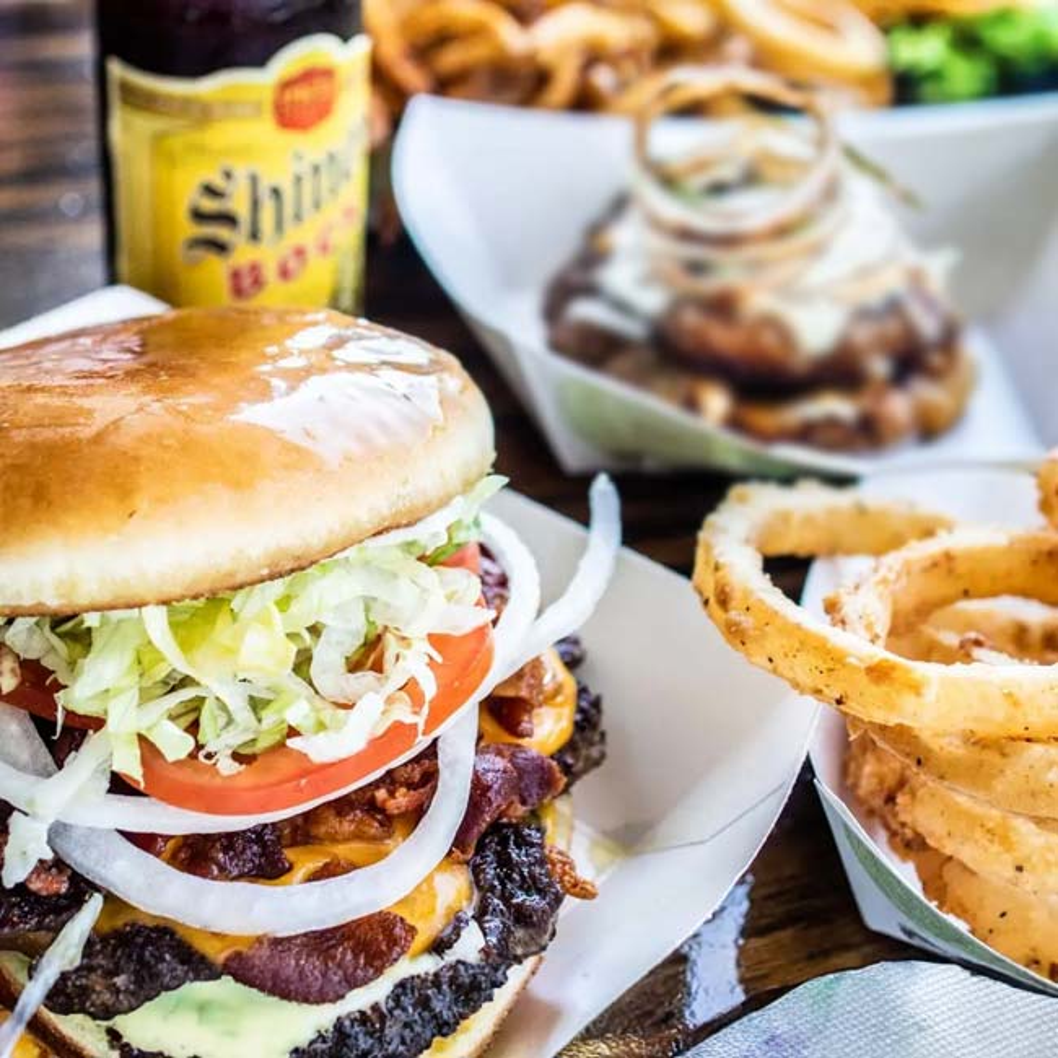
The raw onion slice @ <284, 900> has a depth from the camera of 40.9 cm.
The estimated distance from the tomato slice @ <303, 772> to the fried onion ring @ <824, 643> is 11.0 cm.
